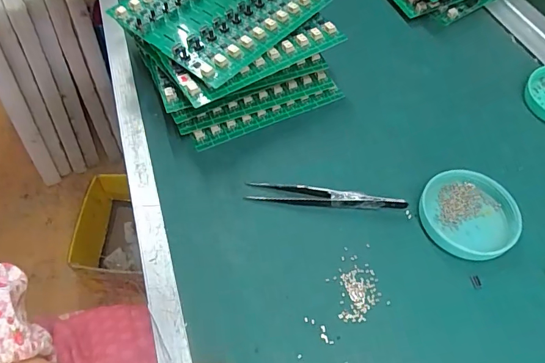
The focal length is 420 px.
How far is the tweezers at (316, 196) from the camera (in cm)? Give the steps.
Edge pixels: (246, 196), (406, 207)
Real size across the line of sight ~ 11.9 cm
Size in the image = sqrt((406 - 246)**2 + (207 - 196)**2) = 160 px
Depth = focal length * real size / size in the image = 420 * 11.9 / 160 = 31.2 cm
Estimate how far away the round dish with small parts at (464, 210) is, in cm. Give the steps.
Edge pixels: (418, 216), (522, 216)
Real size across the line of sight ~ 7.4 cm
Size in the image = 522 - 418 = 104 px
Depth = focal length * real size / size in the image = 420 * 7.4 / 104 = 29.9 cm
